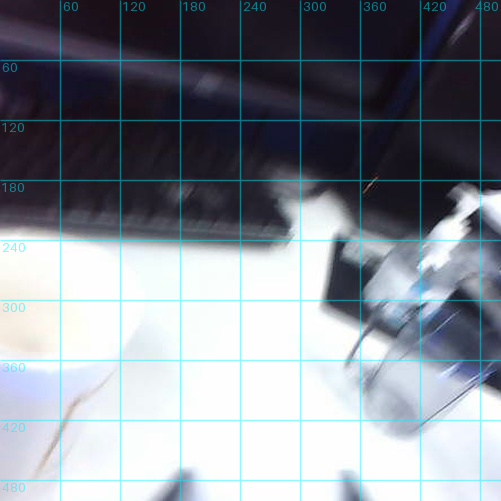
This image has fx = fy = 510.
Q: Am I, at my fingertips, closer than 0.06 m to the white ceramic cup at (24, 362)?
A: no
